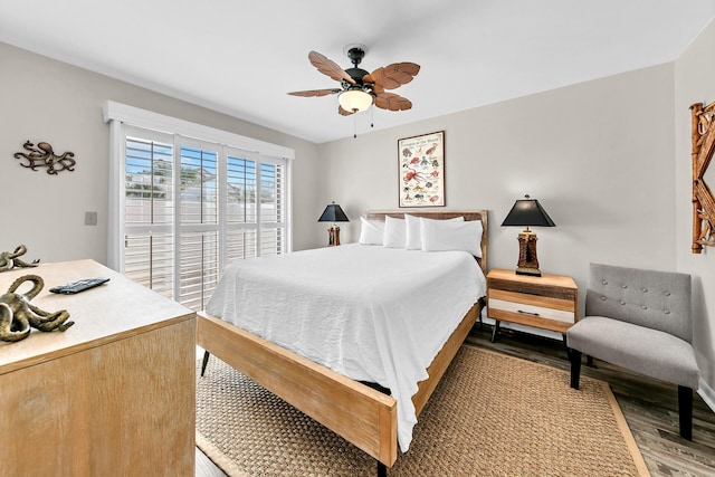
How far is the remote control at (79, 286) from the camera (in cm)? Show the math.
Edges: (53, 293), (109, 278)
Actual size across the view ≈ 22.4 cm
Size in pixels = √((109 - 53)² + (293 - 278)²) = 58 px
Focal length ≈ 280 px
Depth = focal length · actual size / size in pixels = 280 · 22.4 / 58 = 108.1 cm
